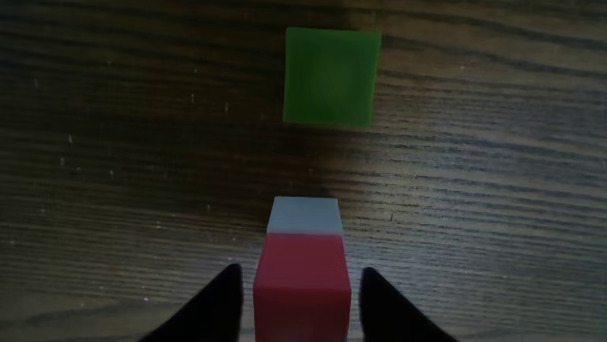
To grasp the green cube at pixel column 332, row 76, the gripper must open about 0.025 m.
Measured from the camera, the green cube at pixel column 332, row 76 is 0.087 m away.
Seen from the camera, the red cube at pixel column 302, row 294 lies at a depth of 0.079 m.
